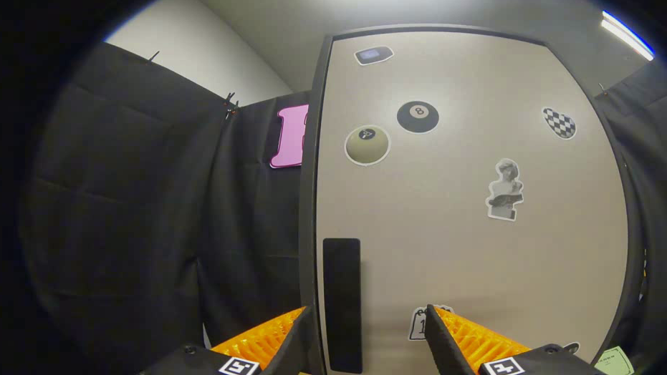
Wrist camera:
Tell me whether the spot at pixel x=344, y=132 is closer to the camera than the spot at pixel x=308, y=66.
Yes.
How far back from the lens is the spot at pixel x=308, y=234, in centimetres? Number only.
20.9
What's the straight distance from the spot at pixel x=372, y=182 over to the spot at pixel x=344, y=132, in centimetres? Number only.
7.2
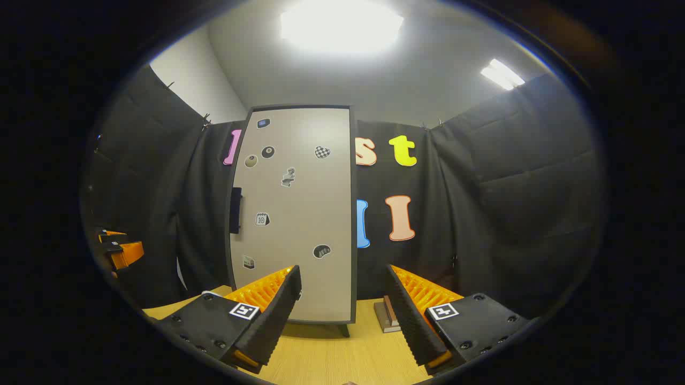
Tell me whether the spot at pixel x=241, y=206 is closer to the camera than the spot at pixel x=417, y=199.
Yes.
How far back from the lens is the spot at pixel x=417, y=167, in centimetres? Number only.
107.0
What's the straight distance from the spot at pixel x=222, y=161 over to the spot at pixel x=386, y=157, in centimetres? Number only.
110.8
